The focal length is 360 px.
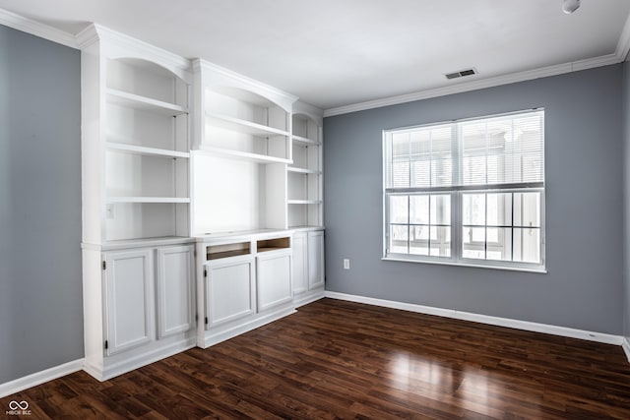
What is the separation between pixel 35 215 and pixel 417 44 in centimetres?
329

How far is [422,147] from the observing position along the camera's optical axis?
174 inches

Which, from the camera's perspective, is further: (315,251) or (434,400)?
(315,251)

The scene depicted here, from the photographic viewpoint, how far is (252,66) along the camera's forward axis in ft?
11.7

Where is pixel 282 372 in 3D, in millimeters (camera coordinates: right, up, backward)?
(-256, -1259, -2828)

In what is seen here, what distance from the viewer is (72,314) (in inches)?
113

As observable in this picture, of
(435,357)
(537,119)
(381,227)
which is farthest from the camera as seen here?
(381,227)

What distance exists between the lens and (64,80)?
284 cm

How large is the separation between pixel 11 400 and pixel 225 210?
2.33 m

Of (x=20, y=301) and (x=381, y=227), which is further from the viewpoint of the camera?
(x=381, y=227)

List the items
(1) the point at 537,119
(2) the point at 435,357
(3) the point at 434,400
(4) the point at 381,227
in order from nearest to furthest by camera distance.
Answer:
(3) the point at 434,400
(2) the point at 435,357
(1) the point at 537,119
(4) the point at 381,227

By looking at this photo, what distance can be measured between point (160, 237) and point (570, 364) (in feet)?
11.9

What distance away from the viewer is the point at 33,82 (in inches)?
106

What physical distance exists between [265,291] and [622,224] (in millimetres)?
3478

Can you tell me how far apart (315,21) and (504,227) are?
2847mm

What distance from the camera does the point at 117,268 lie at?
2.82 metres

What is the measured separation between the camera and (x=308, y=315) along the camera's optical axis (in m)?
4.29

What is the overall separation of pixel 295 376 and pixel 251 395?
0.40 metres

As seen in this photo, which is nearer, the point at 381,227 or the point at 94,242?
the point at 94,242

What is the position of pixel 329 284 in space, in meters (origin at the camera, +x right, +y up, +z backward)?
(0.20, -1.05, -5.14)

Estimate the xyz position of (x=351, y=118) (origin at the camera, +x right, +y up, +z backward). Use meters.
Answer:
(0.50, 1.24, -4.93)

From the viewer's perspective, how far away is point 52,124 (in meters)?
2.78

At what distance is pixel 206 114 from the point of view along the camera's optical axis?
11.3ft
